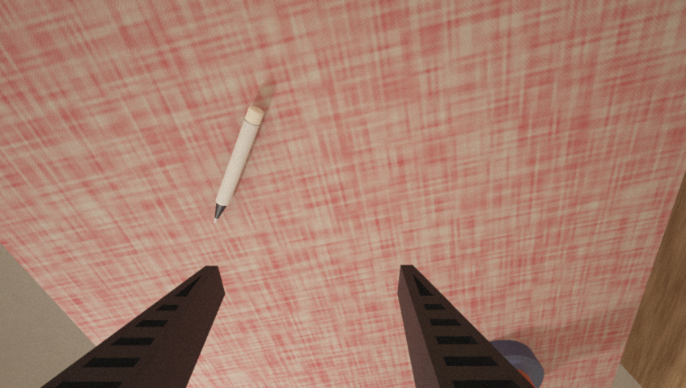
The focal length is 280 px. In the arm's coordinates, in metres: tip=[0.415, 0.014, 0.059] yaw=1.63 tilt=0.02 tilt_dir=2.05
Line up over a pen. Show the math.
Pen: pixel (238, 158)
Where the gripper would land: (322, 175)
Gap right in the picture ≈ -0.056 m
Gap up in the picture ≈ 0.017 m
Picture right, in the arm's axes = (cos(yaw), sin(yaw)) = (cos(1.63), sin(1.63)) = (-0.059, 0.998)
Picture up, in the arm's axes = (-sin(yaw), cos(yaw)) = (-0.998, -0.059)
Move = gap right · picture right + gap up · picture up = -0.056 · (-0.059, 0.998) + 0.017 · (-0.998, -0.059) = (-0.014, -0.057) m
New position = tip + move = (0.415, 0.014) + (-0.014, -0.057) = (0.401, -0.043) m
Distance to move = √((-0.014)² + (-0.057)²) = 0.059 m
Lined up before moving (within 0.02 m)? 0.059 ≥ 0.02, so no
